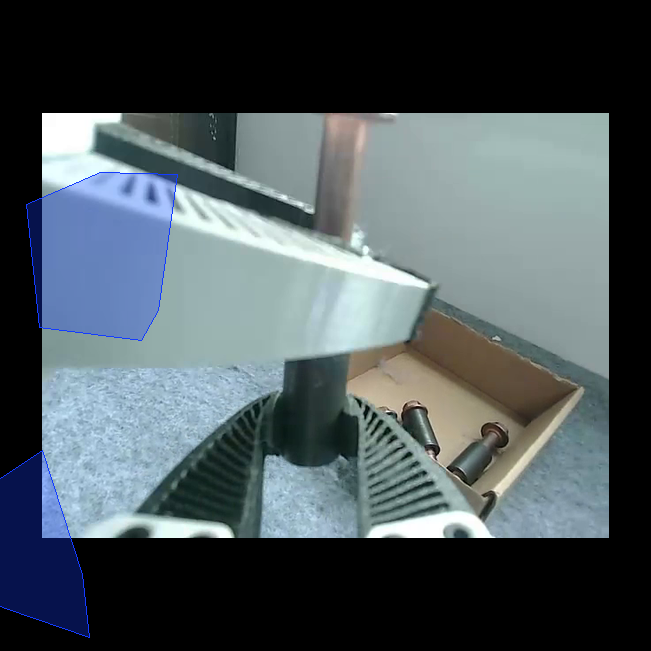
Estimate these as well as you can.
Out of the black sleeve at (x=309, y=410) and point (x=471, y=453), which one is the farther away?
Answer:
Point (x=471, y=453).
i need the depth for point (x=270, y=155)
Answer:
65.9 centimetres.
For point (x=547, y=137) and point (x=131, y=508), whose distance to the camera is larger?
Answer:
Point (x=547, y=137).
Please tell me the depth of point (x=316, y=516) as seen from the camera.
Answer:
23.4 centimetres.
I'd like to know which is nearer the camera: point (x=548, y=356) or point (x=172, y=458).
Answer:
Point (x=172, y=458).
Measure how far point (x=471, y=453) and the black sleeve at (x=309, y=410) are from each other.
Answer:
20.5 centimetres.
